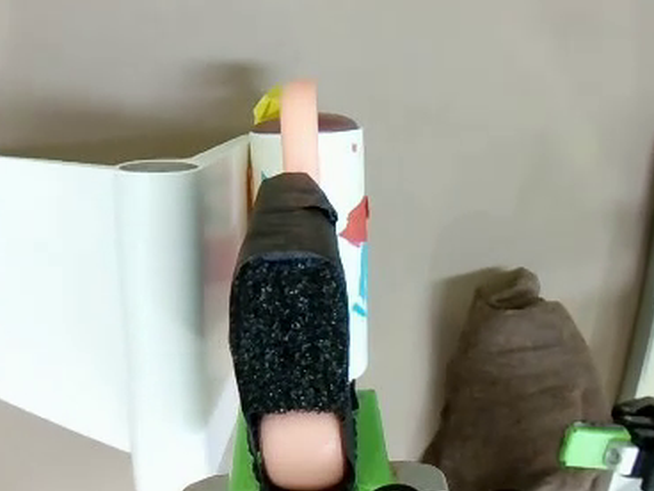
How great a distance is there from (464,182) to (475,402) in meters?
0.126

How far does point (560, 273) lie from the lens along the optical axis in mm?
404

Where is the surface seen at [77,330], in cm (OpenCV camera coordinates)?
(-8.6, 2.9, 20.8)

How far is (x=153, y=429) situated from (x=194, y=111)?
5.24 inches

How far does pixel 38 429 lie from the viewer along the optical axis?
0.258m

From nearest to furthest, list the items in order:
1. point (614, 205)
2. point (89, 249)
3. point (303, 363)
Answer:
point (303, 363)
point (89, 249)
point (614, 205)

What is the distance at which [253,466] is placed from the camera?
110 mm

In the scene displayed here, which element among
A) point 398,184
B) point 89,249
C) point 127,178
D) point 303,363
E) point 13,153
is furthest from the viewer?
point 398,184

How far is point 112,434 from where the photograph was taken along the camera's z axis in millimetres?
212

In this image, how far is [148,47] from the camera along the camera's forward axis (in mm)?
242

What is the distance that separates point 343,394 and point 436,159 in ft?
0.782

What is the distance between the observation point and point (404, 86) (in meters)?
0.307

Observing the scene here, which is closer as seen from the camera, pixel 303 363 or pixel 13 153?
pixel 303 363

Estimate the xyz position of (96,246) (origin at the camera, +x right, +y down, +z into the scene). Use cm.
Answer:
(-7.3, 0.0, 19.5)

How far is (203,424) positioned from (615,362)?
0.390 metres

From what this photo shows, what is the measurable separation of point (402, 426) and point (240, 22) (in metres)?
0.243

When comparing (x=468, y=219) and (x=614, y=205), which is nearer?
(x=468, y=219)

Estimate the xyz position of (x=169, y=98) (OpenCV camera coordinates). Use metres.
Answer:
(-0.064, -0.060, 0.252)

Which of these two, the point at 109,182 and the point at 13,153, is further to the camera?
the point at 13,153

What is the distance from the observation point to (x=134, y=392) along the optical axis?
0.616 ft

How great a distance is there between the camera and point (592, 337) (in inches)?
17.49

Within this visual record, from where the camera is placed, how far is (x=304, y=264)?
10.0 cm

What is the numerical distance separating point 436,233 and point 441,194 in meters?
0.021
